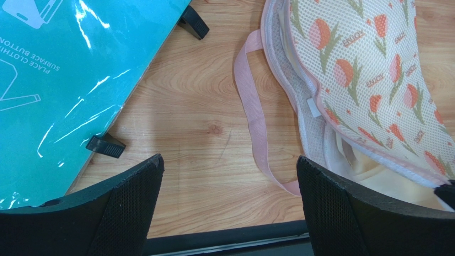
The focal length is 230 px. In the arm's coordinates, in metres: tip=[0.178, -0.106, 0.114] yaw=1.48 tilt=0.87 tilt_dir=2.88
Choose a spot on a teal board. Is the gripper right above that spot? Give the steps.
Teal board: pixel (59, 80)
Spot straight below the gripper: (210, 144)
Gap right in the picture ≈ -0.123 m
Gap up in the picture ≈ 0.055 m
Picture right, in the arm's axes = (cos(yaw), sin(yaw)) = (cos(1.48), sin(1.48)) = (0.091, 0.996)
Picture up, in the arm's axes = (-sin(yaw), cos(yaw)) = (-0.996, 0.091)
Move = gap right × picture right + gap up × picture up = -0.123 × (0.091, 0.996) + 0.055 × (-0.996, 0.091) = (-0.066, -0.118) m
Goal = tip + move = (0.178, -0.106) + (-0.066, -0.118) = (0.112, -0.224) m
Distance to move = √((-0.066)² + (-0.118)²) = 0.135 m
Lined up (within 0.02 m)? 0.135 ≥ 0.02, so no
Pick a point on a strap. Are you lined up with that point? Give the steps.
Strap: pixel (256, 117)
Spot straight below the gripper: (210, 144)
Gap right in the picture ≈ 0.052 m
Gap up in the picture ≈ 0.032 m
Picture right, in the arm's axes = (cos(yaw), sin(yaw)) = (cos(1.48), sin(1.48)) = (0.091, 0.996)
Picture up, in the arm's axes = (-sin(yaw), cos(yaw)) = (-0.996, 0.091)
Move = gap right × picture right + gap up × picture up = 0.052 × (0.091, 0.996) + 0.032 × (-0.996, 0.091) = (-0.027, 0.055) m
Goal = tip + move = (0.178, -0.106) + (-0.027, 0.055) = (0.151, -0.051) m
Distance to move = √((-0.027)² + 0.055²) = 0.061 m
Lined up (within 0.02 m)? 0.061 ≥ 0.02, so no
